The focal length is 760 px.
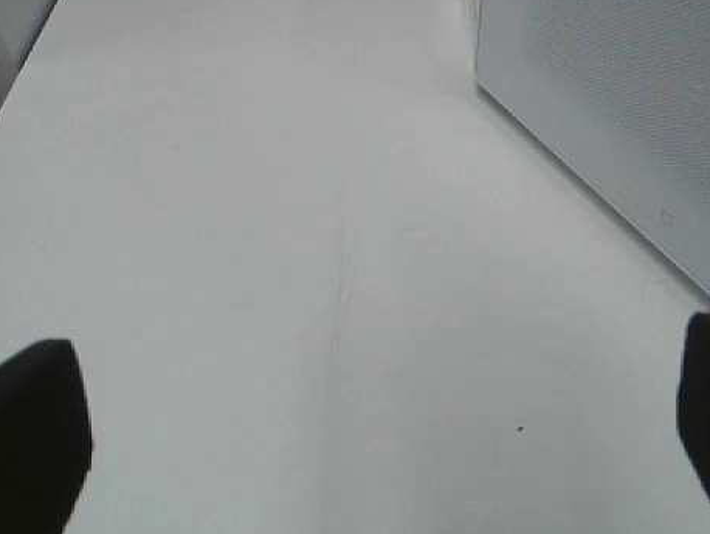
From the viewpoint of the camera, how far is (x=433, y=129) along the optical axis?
0.53 meters

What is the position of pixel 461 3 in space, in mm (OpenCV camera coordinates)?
(87, -215, 609)

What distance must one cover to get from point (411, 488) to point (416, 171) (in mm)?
209

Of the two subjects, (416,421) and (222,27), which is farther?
(222,27)

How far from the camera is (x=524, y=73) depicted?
0.48 meters

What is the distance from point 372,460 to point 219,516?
77mm

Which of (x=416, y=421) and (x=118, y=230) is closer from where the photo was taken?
(x=416, y=421)

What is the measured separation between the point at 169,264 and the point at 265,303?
0.222 ft

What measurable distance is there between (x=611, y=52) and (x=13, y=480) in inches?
14.61

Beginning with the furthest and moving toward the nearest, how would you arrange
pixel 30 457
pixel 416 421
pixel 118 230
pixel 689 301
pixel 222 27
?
pixel 222 27, pixel 118 230, pixel 689 301, pixel 416 421, pixel 30 457

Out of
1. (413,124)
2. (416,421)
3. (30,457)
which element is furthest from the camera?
(413,124)

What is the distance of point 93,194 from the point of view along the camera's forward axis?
50.9 cm

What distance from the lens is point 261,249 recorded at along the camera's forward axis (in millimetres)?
473

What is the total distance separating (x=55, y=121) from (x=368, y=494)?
35.2 centimetres

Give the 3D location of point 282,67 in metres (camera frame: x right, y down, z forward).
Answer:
(-0.055, -0.152, 0.575)

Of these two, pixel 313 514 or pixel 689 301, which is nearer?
pixel 313 514

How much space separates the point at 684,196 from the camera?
398 mm

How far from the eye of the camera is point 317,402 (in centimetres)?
41.0

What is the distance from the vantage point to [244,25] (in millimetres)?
609

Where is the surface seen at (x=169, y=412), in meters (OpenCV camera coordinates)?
(-0.096, 0.075, 0.414)

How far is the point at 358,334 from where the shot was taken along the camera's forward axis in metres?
0.43

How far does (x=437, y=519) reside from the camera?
371 millimetres

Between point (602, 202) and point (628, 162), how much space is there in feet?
0.18
